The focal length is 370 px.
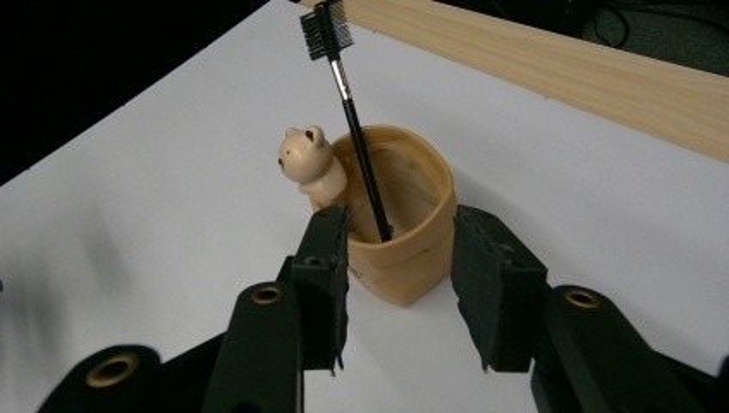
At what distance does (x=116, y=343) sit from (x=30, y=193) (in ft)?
0.83

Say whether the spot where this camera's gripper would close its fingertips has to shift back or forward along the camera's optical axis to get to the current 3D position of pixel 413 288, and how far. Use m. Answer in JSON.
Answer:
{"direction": "forward", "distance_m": 0.088}

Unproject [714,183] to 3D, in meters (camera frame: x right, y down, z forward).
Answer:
(0.200, -0.014, 0.211)

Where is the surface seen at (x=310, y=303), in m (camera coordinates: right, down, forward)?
(-0.011, 0.019, 0.075)

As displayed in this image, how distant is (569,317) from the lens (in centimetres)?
6.3

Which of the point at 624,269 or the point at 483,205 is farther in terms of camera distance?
the point at 483,205

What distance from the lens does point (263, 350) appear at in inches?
2.25

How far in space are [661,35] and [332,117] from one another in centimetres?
159.2

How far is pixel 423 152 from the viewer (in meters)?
0.19

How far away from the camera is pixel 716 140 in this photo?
0.25 meters

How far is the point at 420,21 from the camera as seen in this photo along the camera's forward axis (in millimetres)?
429

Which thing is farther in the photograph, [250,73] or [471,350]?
[250,73]

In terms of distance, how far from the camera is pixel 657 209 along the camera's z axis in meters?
0.21

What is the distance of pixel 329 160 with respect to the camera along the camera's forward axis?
0.18 m

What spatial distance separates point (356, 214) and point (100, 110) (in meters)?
0.48

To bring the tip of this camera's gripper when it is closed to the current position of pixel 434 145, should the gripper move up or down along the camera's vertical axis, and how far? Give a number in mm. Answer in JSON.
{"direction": "up", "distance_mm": 56}

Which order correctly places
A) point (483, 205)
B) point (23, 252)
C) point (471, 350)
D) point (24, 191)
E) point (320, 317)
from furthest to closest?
point (24, 191)
point (23, 252)
point (483, 205)
point (471, 350)
point (320, 317)

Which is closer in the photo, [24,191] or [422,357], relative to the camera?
[422,357]

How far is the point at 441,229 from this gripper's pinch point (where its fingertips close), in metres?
0.07

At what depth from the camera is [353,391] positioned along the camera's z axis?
0.660ft

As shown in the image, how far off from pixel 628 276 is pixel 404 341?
0.403ft

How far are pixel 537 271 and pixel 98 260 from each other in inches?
14.15

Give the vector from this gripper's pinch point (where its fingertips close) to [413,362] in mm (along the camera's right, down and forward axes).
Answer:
(18, 75, 88)

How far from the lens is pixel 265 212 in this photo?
0.29m

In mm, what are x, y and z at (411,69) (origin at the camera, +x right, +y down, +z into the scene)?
(45, -128, 345)

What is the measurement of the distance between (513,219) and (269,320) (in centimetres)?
20.3

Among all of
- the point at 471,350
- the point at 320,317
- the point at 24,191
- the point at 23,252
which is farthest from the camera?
the point at 24,191
